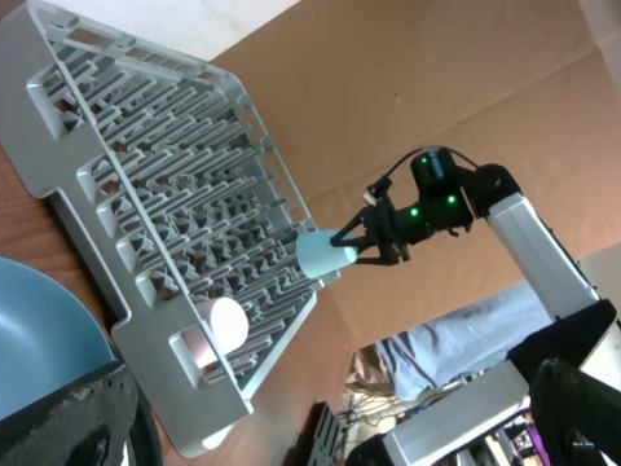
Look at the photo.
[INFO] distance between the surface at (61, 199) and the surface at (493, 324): 138.8 cm.
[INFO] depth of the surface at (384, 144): 97.5 cm.
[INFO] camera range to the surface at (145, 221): 42.0 cm.
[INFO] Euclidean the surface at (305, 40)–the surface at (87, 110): 66.8 cm.
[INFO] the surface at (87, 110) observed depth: 41.3 cm.
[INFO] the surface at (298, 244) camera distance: 69.0 cm.
